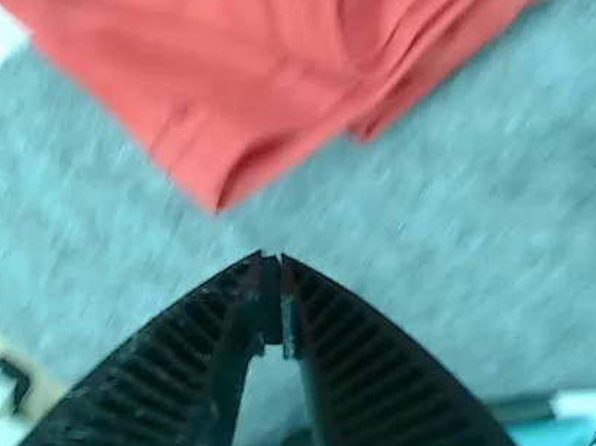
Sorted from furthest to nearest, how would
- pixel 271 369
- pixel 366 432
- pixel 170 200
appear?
pixel 271 369
pixel 170 200
pixel 366 432

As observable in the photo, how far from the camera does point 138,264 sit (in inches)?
9.18

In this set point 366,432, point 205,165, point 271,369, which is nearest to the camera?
point 366,432

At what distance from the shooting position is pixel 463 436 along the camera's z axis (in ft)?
0.288

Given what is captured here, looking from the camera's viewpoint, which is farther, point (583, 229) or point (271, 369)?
point (271, 369)

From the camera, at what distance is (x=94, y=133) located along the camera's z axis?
0.682ft

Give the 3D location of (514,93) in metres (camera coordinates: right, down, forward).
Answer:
(0.063, -0.038, 0.191)

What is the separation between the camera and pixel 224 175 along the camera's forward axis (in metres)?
0.195

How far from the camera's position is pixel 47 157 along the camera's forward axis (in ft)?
0.701

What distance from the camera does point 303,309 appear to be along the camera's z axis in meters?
0.119

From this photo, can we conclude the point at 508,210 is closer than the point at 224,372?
No

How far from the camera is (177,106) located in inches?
7.53

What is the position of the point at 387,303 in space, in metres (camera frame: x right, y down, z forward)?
(0.032, 0.028, 0.234)

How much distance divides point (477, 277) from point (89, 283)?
0.137 meters

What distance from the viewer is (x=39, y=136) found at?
0.689 ft

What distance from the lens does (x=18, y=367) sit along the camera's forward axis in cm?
26.5

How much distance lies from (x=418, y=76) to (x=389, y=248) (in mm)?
63

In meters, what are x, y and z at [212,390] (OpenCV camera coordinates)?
(-0.013, 0.025, 0.098)

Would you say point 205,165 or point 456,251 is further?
point 456,251

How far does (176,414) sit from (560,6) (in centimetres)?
15.0

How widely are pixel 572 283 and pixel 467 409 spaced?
148mm

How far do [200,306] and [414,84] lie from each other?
0.329 feet

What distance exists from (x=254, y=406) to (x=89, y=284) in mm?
80
